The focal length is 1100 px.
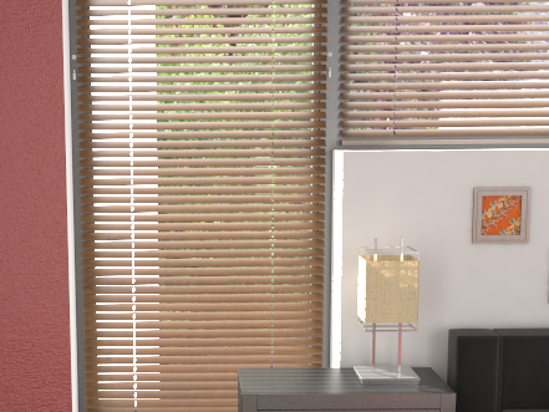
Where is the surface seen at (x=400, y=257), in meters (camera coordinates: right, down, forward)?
(0.43, 0.18, 3.83)

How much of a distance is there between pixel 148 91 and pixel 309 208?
756 millimetres

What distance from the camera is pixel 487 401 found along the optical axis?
12.8 ft

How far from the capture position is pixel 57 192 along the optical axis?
4035 millimetres

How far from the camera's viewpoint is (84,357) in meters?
4.29

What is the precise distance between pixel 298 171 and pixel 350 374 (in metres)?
0.83

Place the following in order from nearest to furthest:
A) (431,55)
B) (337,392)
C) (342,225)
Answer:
(337,392)
(342,225)
(431,55)

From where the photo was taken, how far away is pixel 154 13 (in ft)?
13.7

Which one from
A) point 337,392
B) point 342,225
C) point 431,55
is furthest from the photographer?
point 431,55

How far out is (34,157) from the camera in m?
4.02

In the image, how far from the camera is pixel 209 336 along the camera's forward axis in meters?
4.28

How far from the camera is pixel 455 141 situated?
4288mm

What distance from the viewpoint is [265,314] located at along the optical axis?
4307 millimetres

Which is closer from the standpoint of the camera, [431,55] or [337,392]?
[337,392]

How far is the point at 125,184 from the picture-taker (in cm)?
421

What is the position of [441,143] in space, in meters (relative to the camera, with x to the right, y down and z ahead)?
(0.63, -0.23, 4.28)

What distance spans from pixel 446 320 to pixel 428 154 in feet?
1.98

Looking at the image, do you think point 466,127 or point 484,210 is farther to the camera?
point 466,127

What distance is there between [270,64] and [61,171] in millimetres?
905

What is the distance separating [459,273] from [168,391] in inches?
47.9

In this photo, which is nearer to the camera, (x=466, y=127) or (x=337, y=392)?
(x=337, y=392)

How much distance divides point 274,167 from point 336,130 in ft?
0.90

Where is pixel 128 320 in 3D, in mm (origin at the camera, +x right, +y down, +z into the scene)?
(-566, 444, 4252)
